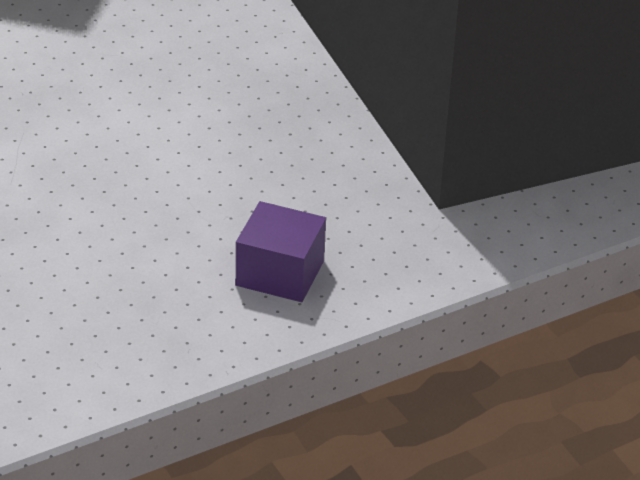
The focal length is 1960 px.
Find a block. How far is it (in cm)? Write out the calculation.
Position in the image: (280, 251)
Edges: (269, 293), (290, 208)
Size in pixels = √((290 - 269)² + (293 - 208)²) = 88 px
Real size ≈ 3.4 cm
Depth = focal length × real size / size in pixels = 1960 × 3.4 / 88 = 75.7 cm
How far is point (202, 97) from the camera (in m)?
0.85
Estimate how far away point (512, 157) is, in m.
0.80
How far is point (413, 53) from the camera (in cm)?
78.7
